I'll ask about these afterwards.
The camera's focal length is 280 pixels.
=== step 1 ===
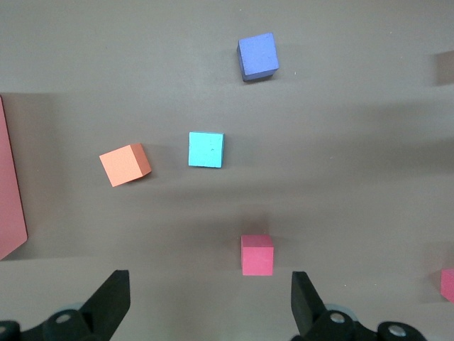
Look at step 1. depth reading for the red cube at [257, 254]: 519 millimeters
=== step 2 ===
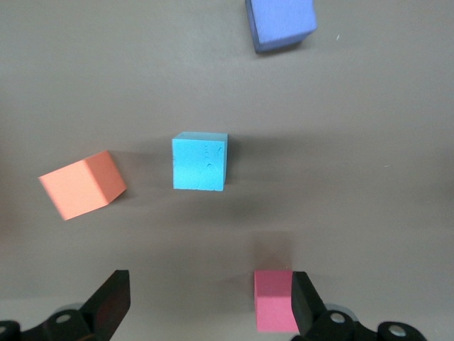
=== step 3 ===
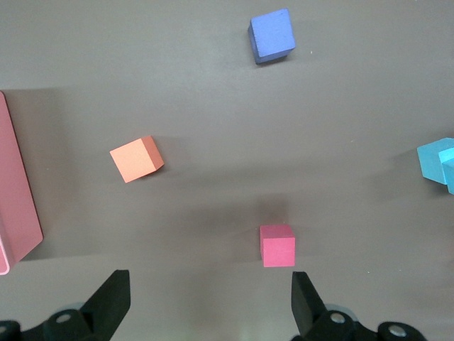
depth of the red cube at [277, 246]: 502 millimeters
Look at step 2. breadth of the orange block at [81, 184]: 59 millimeters
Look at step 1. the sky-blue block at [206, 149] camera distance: 482 millimeters
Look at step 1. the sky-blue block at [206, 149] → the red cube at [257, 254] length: 219 millimeters
